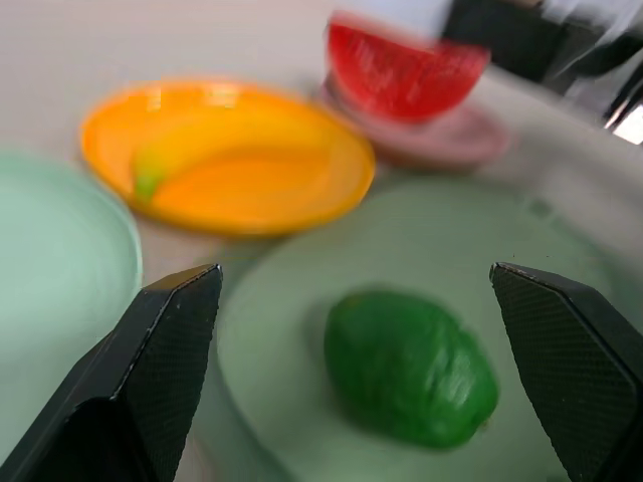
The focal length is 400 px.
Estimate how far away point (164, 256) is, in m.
0.202
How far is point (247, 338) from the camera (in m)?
0.177
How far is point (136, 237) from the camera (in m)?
0.192
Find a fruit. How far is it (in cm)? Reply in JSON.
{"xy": [409, 366], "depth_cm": 13.6}
